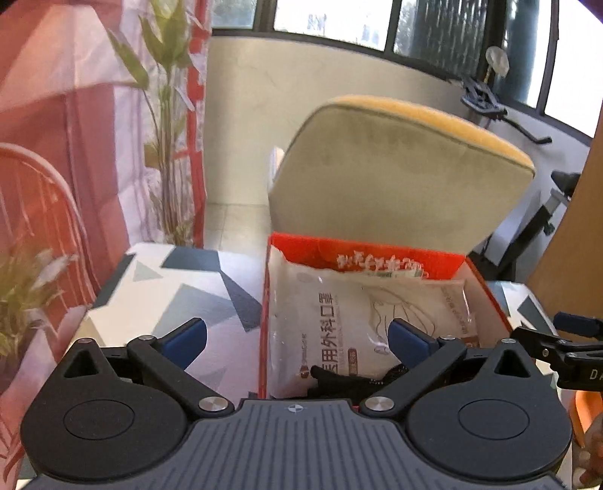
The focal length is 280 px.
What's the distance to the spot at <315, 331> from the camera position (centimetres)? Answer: About 28.4 centimetres from the camera.
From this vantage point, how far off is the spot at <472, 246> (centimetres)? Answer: Around 52.1 centimetres.
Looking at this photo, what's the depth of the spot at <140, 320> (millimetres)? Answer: The depth is 365 millimetres.
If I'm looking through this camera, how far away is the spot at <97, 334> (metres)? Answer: Around 0.326 metres.
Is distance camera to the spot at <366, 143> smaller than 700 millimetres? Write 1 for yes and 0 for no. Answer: 1
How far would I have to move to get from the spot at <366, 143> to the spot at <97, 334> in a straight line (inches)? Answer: ~18.1 inches
